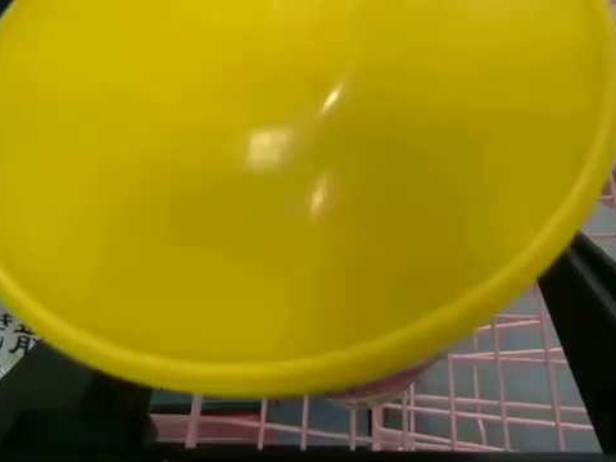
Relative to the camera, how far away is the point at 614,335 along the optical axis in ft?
0.257

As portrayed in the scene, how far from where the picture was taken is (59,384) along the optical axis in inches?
2.79

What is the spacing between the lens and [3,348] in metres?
0.418

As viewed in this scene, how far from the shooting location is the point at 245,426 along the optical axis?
339 millimetres

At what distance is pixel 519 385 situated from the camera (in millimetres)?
693

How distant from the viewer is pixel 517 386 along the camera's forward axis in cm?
69.3
